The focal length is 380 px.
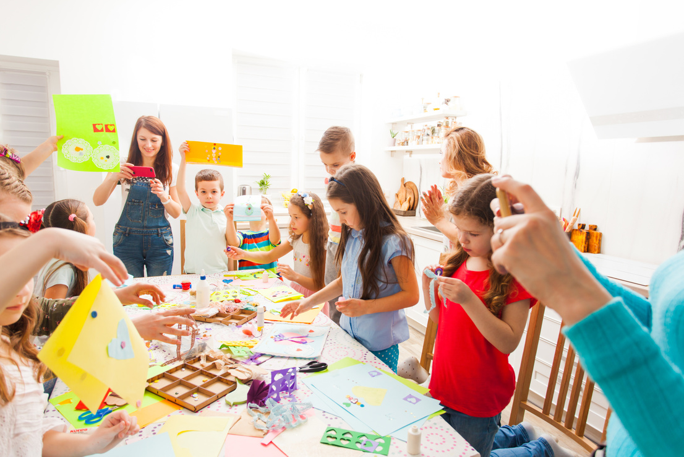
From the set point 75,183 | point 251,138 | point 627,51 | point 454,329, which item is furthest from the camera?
point 251,138

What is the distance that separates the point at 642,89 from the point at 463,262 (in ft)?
4.26

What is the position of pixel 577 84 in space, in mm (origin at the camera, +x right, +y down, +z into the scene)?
(1266, -771, 2035)

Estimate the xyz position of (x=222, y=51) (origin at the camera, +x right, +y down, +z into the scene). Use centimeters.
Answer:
(-112, -165, 354)

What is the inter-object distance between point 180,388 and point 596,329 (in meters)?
1.02

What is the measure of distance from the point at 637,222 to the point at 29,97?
4.47m

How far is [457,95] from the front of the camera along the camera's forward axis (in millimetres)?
3455

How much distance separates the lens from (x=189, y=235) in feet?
7.75

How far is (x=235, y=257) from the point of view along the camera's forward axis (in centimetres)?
219

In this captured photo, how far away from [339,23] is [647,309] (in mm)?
4022

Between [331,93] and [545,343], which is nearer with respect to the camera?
[545,343]

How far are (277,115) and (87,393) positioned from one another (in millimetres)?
3779

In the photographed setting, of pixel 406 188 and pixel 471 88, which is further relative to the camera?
pixel 406 188

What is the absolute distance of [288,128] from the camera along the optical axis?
414 centimetres

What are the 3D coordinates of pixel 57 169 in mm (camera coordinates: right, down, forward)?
(-2419, -502, 3223)

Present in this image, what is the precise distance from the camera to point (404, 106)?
4082mm

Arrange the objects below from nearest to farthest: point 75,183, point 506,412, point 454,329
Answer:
point 454,329 → point 506,412 → point 75,183

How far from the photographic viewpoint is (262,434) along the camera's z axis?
2.92 feet

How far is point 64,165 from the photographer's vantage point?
6.58 feet

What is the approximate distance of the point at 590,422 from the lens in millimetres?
2090

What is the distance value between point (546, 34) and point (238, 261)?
267cm

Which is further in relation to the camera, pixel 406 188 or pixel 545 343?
pixel 406 188

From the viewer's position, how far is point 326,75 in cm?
424
